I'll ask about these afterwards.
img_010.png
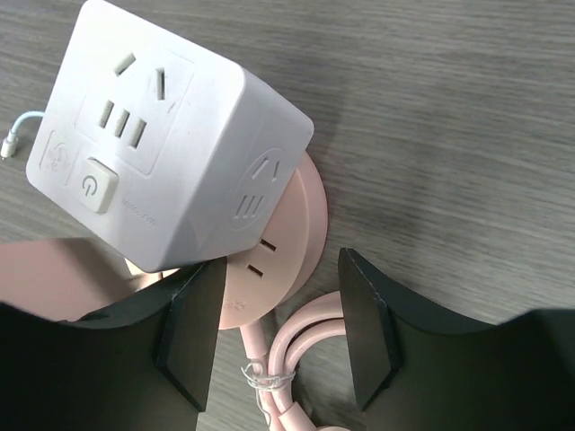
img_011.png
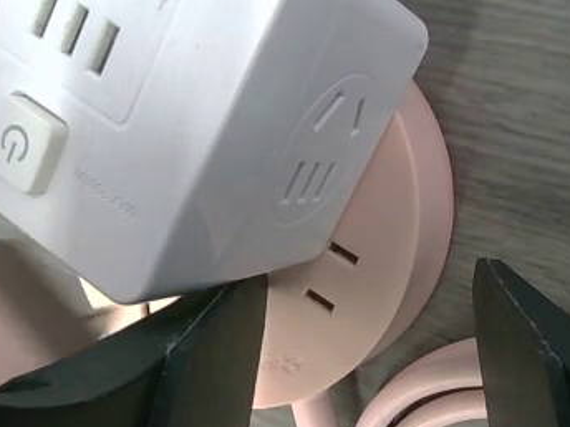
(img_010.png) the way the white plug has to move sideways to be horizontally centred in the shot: right.
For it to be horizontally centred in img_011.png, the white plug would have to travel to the right.
